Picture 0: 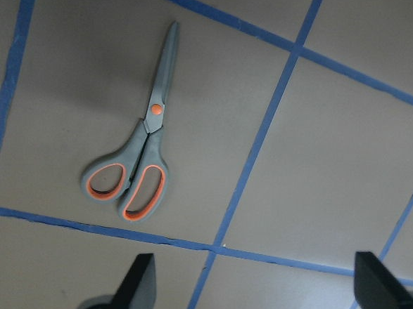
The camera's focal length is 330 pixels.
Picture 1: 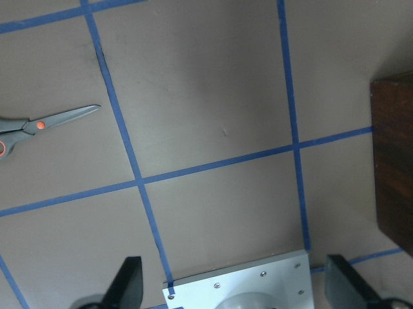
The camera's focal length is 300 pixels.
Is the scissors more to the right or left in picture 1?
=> left
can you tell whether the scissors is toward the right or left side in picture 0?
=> left
